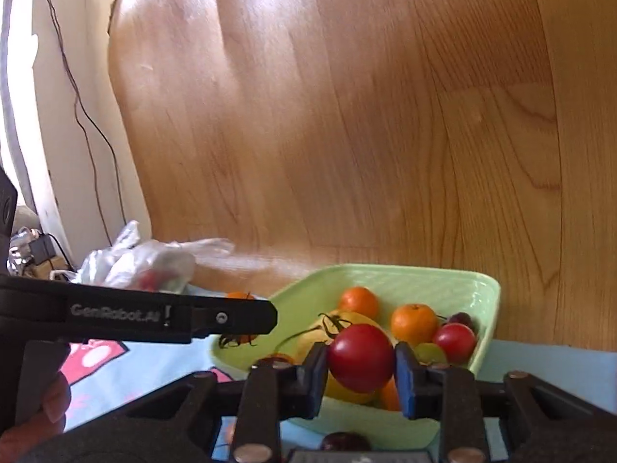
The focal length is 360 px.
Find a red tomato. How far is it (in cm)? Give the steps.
Position in the image: (361, 357)
Edges: (338, 334), (386, 382)
Size in pixels = sqrt((386 - 338)^2 + (382 - 334)^2) = 68 px
Physical size: about 2.6 cm
Distance from the camera = focal length * physical size / size in pixels = 360 * 2.6 / 68 = 13.8 cm
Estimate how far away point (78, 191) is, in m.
0.569
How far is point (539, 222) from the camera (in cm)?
25.4
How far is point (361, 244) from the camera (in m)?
0.358
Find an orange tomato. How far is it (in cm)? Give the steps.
Position in the image: (361, 300)
Edges: (342, 295), (379, 306)
Size in pixels = sqrt((379 - 342)^2 + (306 - 295)^2) = 39 px
Physical size: about 3.2 cm
Distance from the camera = focal length * physical size / size in pixels = 360 * 3.2 / 39 = 29.5 cm
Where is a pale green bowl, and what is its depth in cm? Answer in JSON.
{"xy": [452, 292], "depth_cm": 28.0}
